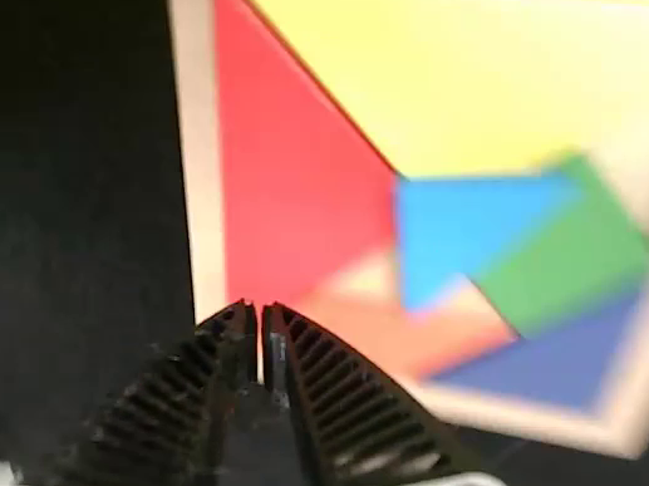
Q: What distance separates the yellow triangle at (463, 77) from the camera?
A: ~11.7 cm
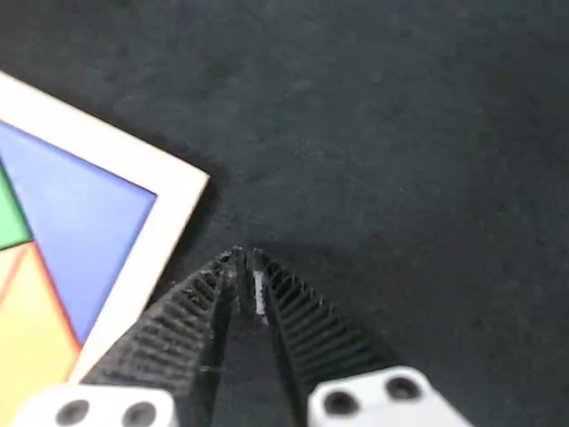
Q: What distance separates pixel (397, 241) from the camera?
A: ~12.9 cm
